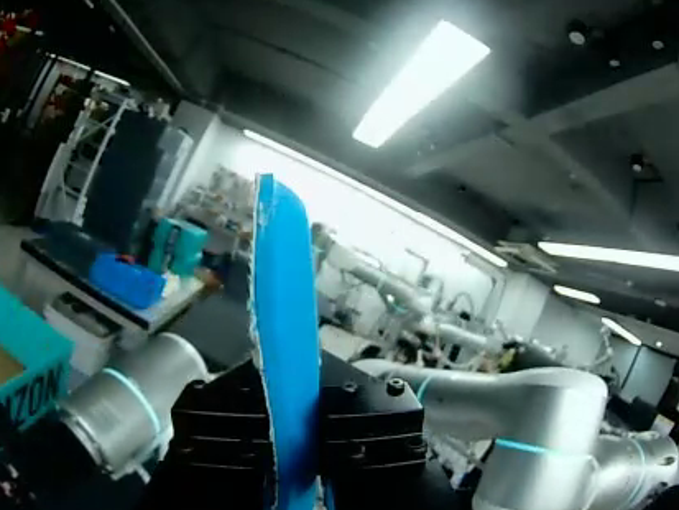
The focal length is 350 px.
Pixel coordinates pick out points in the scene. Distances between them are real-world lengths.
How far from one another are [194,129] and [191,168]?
77.3 centimetres

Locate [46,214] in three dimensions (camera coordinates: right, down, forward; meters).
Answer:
(-3.575, -0.437, 3.128)

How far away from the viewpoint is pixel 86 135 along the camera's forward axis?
3221 millimetres

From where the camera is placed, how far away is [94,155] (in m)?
3.322

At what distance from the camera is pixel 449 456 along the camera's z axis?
2.061 metres

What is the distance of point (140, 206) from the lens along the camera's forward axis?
1551mm

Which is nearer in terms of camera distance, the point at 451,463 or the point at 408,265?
the point at 451,463

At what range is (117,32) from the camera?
311.5 centimetres

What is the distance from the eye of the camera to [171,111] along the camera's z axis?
5745 millimetres

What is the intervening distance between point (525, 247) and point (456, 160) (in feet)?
8.313

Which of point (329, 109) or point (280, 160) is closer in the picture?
point (329, 109)

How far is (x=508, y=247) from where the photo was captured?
20.222 feet

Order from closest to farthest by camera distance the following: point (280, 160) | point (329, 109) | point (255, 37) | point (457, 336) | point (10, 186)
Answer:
point (457, 336) < point (10, 186) < point (255, 37) < point (329, 109) < point (280, 160)

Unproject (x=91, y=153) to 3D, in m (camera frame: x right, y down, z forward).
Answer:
(-3.009, -1.208, 3.311)

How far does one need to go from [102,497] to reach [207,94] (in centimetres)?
652.8

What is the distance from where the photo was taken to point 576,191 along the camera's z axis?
3717 mm

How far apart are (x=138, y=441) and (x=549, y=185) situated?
16.223ft
